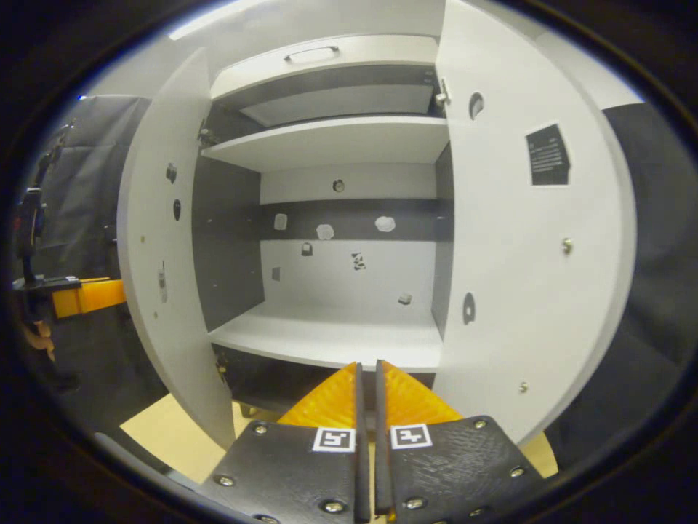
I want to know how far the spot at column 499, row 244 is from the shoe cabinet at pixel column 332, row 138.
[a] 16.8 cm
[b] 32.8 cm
b
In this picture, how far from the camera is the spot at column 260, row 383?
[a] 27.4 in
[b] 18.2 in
b
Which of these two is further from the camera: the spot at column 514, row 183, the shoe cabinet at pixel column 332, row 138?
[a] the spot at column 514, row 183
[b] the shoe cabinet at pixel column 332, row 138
b
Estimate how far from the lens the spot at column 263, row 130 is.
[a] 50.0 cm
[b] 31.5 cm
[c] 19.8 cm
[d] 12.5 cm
a
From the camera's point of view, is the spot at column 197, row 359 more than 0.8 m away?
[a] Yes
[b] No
b
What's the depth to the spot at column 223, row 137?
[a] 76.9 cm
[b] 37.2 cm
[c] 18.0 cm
b
